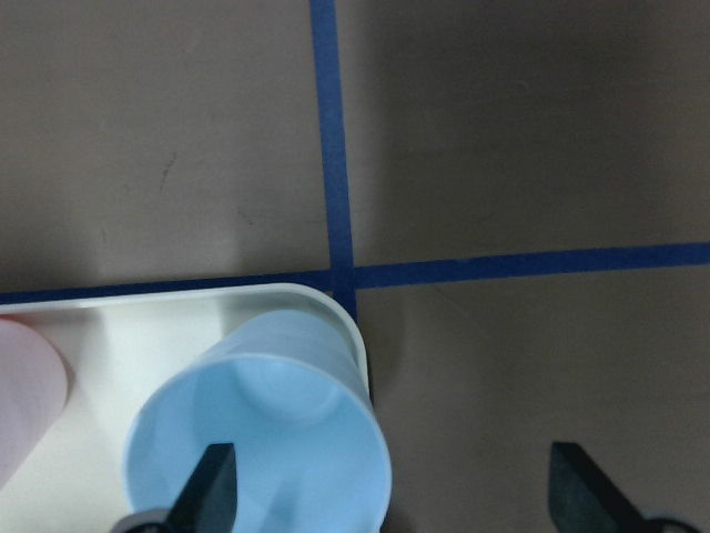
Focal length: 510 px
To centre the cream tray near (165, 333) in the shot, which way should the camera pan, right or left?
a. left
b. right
a
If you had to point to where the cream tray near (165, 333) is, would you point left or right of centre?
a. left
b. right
a
